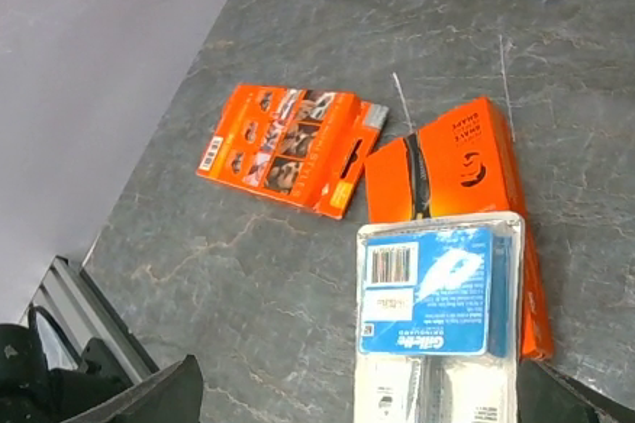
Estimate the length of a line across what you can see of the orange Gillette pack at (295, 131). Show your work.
Real span ≈ 9.9 cm
Opposite edges: (274, 198), (308, 90)
Apparent span = √((308 − 274)² + (198 − 90)²) = 113 px
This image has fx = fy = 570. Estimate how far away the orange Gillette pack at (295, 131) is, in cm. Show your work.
Depth = focal length × real span ÷ apparent span = 570 × 9.9 ÷ 113 = 49.9 cm
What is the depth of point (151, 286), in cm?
59.3
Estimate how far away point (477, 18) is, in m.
0.42
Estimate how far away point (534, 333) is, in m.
0.30
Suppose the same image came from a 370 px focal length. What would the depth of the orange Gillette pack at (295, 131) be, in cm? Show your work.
Depth = focal length × real span ÷ apparent span = 370 × 9.9 ÷ 113 = 32.4 cm
